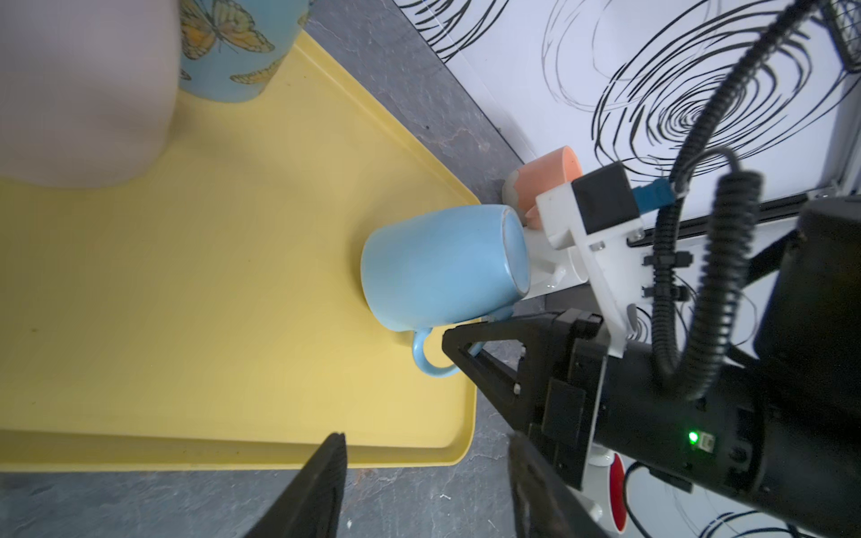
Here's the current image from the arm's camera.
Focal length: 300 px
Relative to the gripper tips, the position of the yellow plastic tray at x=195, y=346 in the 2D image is higher.
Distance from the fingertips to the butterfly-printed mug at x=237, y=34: 18.9 centimetres.
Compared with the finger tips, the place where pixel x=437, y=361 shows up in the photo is higher.
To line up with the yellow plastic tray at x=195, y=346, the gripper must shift left.
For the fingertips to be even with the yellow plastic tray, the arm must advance 6.5 centimetres.
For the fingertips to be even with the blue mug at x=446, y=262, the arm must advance 10.6 centimetres.
